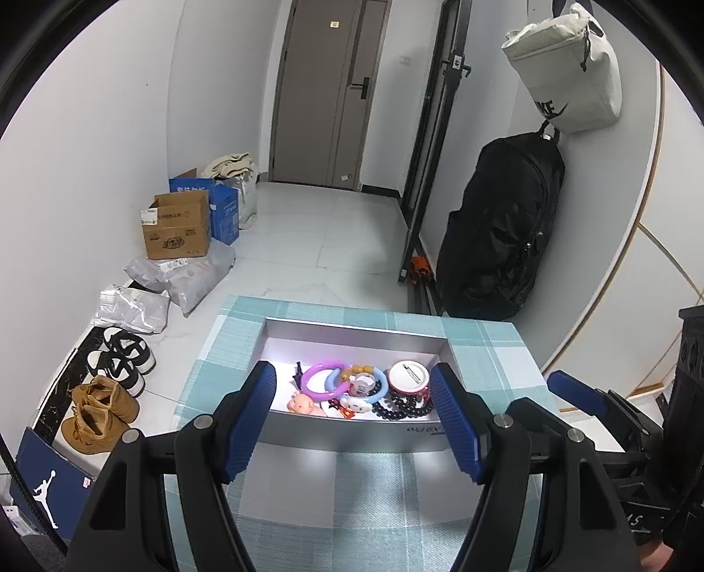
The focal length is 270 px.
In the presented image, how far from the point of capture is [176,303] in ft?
2.833

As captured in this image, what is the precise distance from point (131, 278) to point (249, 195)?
805mm

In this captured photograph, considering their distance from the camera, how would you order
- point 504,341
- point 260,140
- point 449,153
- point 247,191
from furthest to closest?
point 260,140 > point 247,191 > point 449,153 > point 504,341

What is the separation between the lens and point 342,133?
6.686 feet

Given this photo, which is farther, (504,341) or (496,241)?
(496,241)

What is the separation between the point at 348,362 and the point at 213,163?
1366 mm

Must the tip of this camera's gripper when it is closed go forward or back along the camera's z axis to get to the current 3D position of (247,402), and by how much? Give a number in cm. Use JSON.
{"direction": "back", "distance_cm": 4.8}

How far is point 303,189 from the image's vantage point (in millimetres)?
2181

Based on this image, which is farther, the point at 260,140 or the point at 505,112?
the point at 260,140

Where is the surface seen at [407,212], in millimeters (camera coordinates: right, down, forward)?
(435, -678, 1985)

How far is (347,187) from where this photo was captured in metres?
2.346

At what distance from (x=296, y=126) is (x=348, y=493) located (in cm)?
252.2

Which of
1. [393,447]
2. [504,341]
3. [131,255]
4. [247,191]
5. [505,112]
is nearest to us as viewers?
[393,447]

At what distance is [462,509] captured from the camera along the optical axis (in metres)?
0.167

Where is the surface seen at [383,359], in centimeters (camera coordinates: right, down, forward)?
(3.3, 6.1, 27.1)

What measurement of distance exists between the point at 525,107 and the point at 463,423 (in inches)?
33.12

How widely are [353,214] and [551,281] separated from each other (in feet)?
5.195

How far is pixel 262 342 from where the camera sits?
233 millimetres

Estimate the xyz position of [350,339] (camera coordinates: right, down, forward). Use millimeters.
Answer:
(-1, 37, 256)

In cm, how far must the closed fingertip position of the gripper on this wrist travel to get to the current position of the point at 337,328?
11.8

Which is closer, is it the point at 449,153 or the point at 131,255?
the point at 131,255

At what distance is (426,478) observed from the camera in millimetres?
193

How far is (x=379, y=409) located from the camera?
0.243 meters

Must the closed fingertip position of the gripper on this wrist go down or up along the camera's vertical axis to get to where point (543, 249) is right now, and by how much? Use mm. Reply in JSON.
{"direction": "up", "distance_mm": 135}

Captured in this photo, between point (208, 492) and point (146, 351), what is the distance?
81.5 cm

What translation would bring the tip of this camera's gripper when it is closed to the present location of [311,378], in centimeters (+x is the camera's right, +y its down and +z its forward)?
(-4.0, 4.4, 13.5)

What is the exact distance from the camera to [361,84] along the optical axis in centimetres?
174.0
